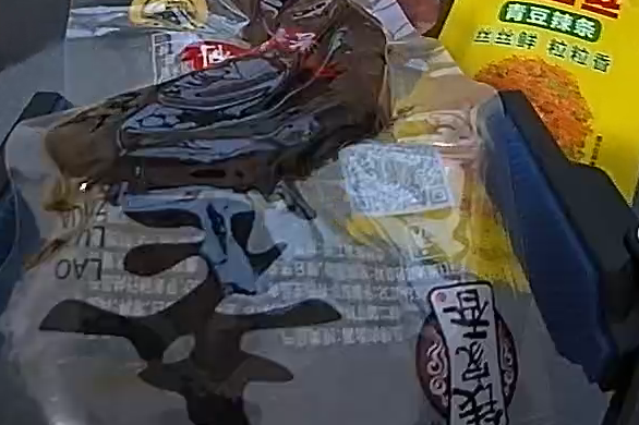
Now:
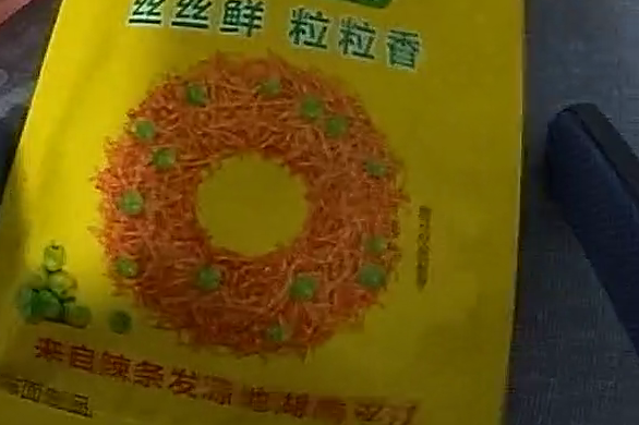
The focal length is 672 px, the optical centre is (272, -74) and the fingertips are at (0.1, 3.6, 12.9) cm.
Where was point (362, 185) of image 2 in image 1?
[571, 122]
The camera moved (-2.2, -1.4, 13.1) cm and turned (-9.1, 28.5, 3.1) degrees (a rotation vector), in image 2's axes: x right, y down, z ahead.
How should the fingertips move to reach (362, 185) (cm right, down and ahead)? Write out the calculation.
Match in image 1: (571, 122)
Lens distortion: too large to triangulate
Depth ~ 9.5 cm
Right of the camera ~ 1.4 cm
Down from the camera ~ 3.9 cm
From the fingertips = (right, down, depth) - fingertips = (1.4, 3.9, 9.5) - (0.1, 3.6, 12.9) = (1.3, 0.3, -3.4) cm
Between the fingers? maybe
